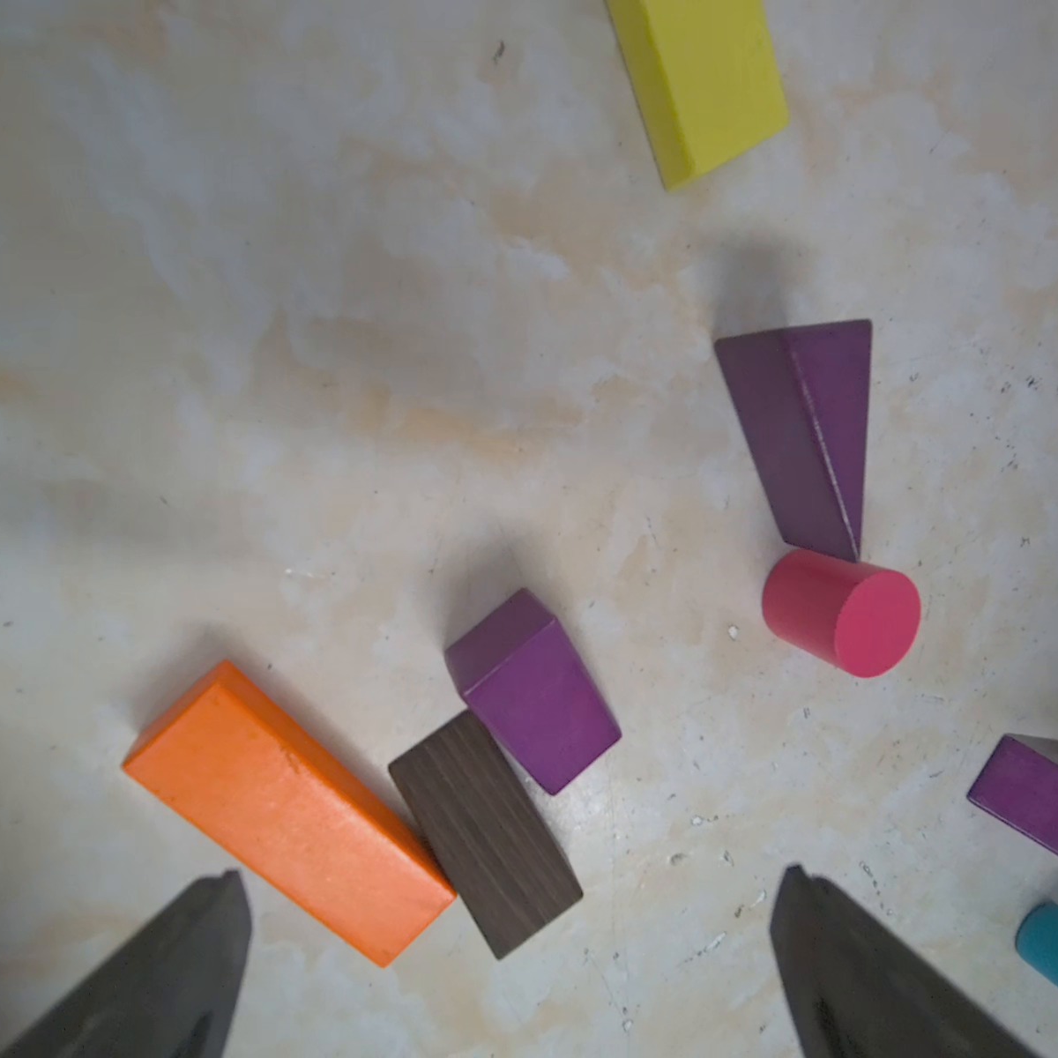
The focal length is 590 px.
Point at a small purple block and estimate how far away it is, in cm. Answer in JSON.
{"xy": [517, 670], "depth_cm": 14.7}
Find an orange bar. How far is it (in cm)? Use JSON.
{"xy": [223, 755], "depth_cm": 14.2}
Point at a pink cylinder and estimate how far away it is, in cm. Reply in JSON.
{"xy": [840, 607], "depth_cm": 16.2}
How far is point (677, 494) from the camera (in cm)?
17.3
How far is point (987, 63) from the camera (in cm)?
16.8
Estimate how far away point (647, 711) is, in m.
0.187
